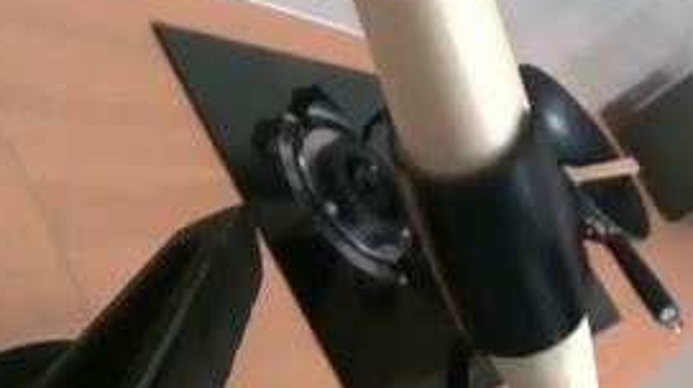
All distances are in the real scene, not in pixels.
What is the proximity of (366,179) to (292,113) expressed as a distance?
94 millimetres

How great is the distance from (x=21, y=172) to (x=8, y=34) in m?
0.110

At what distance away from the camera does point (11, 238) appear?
503 mm

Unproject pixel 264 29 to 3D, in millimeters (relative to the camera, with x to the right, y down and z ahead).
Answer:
(-75, -160, 871)

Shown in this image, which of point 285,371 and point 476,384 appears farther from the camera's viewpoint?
point 476,384

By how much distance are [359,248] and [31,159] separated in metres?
0.295

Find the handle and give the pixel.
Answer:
[441,54]

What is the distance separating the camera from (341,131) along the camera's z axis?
32.61 inches

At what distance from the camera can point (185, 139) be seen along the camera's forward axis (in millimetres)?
668

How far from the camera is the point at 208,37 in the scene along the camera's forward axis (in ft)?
2.522

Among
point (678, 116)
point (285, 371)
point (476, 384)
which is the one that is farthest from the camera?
point (678, 116)

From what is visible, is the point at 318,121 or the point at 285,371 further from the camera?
the point at 318,121

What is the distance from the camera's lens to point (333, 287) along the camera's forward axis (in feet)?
2.274

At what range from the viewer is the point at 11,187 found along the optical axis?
523mm

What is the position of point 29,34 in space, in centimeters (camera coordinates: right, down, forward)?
(-20.2, -10.2, 60.9)

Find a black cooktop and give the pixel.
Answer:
(338,205)

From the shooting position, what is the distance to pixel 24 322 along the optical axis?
0.478 meters

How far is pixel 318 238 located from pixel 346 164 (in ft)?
0.340

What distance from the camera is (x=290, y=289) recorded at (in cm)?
64.8
